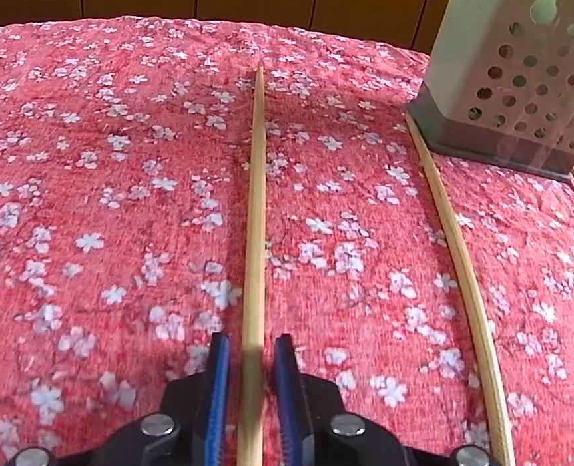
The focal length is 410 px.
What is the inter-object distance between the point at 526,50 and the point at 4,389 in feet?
0.907

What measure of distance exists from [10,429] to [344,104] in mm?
240

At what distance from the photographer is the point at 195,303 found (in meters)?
0.139

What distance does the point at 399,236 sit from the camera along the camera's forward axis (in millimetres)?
179

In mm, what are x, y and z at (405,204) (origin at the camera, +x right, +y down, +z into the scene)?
(58, -14, 194)

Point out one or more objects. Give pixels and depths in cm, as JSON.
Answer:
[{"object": "chopstick", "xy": [256, 240], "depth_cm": 15.7}]

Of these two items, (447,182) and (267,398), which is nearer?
(267,398)

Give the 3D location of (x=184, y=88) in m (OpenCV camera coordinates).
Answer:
(-0.060, -0.088, 0.232)

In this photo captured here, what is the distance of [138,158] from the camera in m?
0.183

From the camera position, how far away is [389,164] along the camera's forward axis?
21.4 cm

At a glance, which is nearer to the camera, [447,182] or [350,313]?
[350,313]

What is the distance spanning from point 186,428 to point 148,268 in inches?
3.26

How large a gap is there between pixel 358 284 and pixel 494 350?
0.202ft

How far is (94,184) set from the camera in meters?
0.168

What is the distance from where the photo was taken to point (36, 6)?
102.6cm

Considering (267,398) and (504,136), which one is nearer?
(267,398)

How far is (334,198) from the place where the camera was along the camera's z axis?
0.614 feet

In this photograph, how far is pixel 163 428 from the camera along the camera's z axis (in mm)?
69
